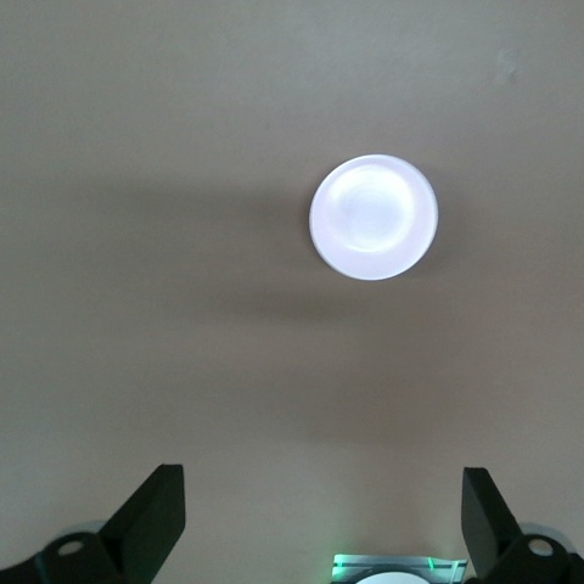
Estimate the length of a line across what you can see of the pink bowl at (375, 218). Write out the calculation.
Actual span ≈ 12.5 cm
Opposite edges: (373, 155), (373, 280)
Span in pixels = 280 − 155 = 125 px
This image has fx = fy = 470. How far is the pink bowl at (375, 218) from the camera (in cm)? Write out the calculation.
Depth = focal length × actual span / span in pixels = 470 × 12.5 / 125 = 47.0 cm
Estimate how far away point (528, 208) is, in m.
0.500
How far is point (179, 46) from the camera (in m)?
0.420
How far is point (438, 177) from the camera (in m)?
0.481
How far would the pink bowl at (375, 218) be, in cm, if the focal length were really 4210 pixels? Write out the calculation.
Depth = focal length × actual span / span in pixels = 4210 × 12.5 / 125 = 421.0 cm
